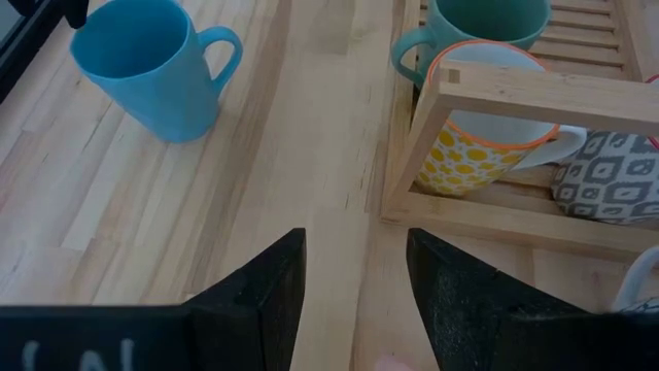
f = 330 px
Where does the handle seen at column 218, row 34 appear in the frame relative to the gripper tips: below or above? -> above
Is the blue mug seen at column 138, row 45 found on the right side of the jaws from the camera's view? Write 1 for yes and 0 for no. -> 0
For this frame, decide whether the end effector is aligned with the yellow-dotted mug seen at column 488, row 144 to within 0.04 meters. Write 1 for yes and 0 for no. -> 0
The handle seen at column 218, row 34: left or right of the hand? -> left
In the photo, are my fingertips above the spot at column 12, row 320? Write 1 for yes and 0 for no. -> 1
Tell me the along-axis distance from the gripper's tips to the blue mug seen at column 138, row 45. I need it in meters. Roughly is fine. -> around 0.21 meters
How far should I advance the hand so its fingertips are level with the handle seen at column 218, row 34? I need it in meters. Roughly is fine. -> around 0.19 meters
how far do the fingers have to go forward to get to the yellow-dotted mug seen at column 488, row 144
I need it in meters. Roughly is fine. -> around 0.09 meters
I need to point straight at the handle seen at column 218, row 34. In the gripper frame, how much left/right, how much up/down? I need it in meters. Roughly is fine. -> left: 0.10 meters, up: 0.08 meters
